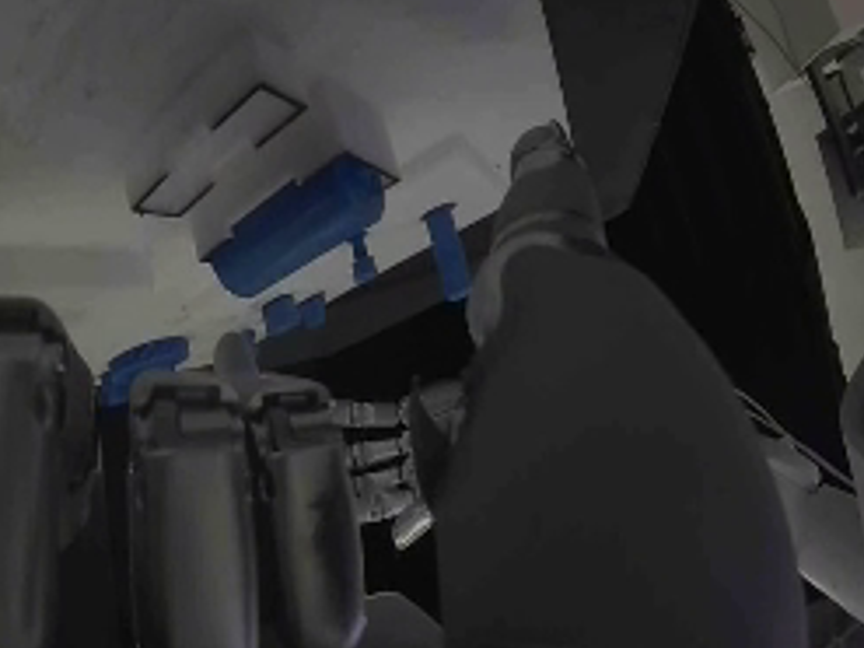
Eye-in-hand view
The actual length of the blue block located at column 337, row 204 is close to 6.2 centimeters.
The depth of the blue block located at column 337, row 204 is 14.2 centimeters.
